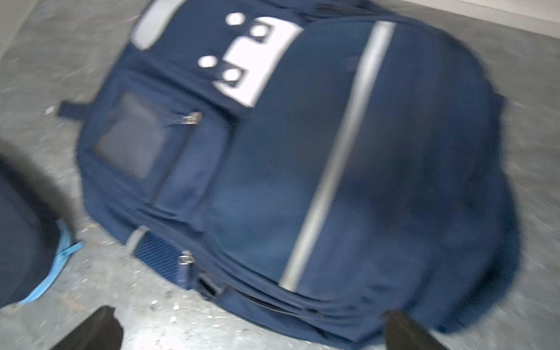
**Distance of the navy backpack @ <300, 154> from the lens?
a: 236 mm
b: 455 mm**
a

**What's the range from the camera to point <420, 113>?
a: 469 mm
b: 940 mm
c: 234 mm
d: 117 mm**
c

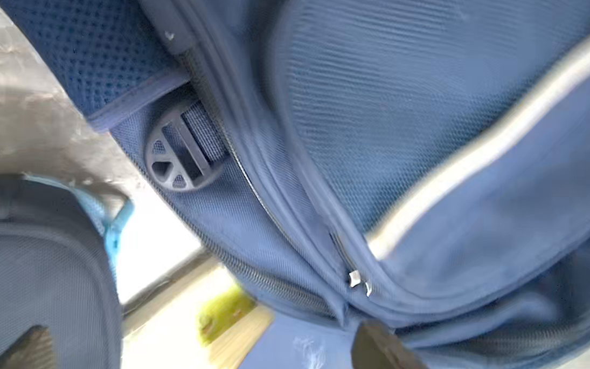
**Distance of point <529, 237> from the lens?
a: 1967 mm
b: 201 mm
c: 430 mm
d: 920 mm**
b

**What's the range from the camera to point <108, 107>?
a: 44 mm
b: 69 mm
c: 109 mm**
c

